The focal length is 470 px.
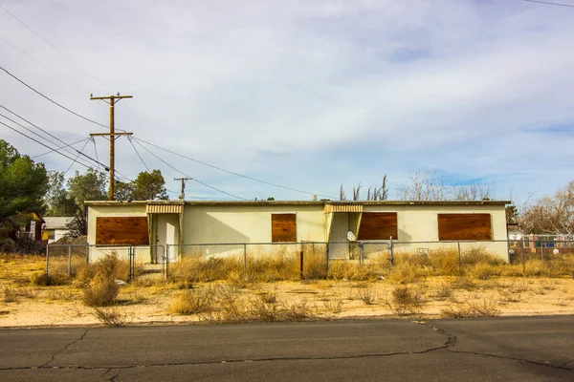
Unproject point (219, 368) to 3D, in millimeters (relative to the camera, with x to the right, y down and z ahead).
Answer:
(-918, 2415, 6340)

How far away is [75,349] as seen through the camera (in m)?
7.51

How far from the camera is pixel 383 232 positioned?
74.0ft

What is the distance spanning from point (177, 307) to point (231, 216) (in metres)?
11.0

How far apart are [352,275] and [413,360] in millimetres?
11040

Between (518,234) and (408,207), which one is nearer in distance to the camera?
(408,207)

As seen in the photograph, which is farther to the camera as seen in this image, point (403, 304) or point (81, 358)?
point (403, 304)

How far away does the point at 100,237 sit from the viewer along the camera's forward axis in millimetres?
21141

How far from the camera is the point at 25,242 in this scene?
36.0m

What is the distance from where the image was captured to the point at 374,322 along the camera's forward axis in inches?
389

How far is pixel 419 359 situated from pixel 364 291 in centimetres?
733

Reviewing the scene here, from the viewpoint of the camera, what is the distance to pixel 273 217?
22.1 metres

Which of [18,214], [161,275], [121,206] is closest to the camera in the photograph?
[161,275]

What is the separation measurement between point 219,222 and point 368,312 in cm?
1201

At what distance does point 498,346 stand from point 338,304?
16.8 ft

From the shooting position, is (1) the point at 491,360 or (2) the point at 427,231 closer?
(1) the point at 491,360

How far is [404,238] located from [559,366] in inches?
651

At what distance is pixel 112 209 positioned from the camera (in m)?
21.3

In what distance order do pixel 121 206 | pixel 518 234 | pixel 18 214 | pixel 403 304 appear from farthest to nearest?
1. pixel 518 234
2. pixel 18 214
3. pixel 121 206
4. pixel 403 304

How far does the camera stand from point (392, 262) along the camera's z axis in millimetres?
19734

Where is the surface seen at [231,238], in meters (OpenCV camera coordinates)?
(-2.57, 2.21, 21.78)

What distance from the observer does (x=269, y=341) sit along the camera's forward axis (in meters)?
8.00

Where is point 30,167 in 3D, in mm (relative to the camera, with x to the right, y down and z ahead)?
(-18883, -1723, 34250)
